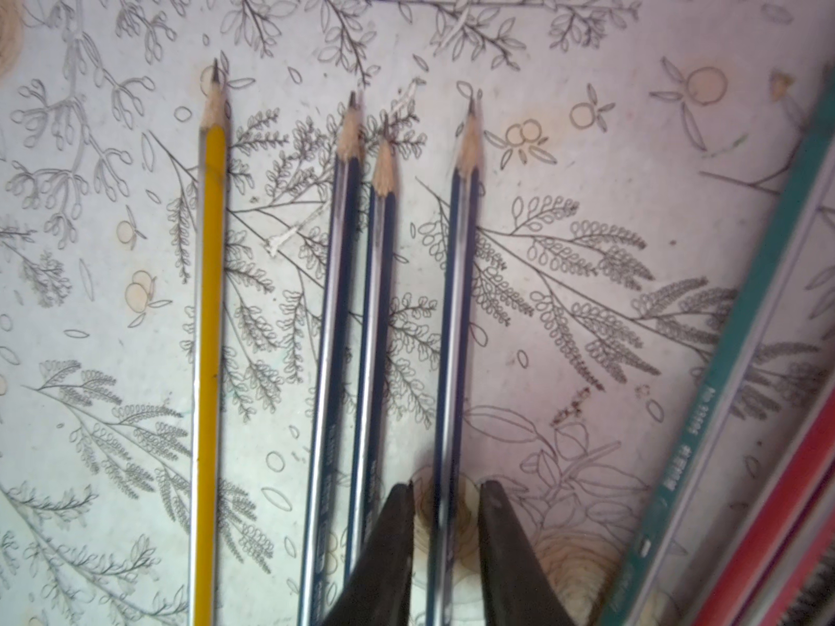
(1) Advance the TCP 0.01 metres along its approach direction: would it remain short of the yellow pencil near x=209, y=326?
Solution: yes
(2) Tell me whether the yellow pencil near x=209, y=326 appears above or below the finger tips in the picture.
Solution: above
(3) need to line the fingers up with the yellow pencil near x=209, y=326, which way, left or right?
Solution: left
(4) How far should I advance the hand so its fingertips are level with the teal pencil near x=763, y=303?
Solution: approximately 8 millimetres
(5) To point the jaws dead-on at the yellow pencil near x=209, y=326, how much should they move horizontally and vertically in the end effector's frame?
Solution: 72 millimetres to the left, then 36 millimetres up
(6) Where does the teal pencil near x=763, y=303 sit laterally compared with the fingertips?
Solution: 70 millimetres to the right
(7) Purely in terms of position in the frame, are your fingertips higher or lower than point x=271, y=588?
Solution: higher
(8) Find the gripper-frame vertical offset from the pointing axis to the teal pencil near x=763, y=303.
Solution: 54 millimetres up
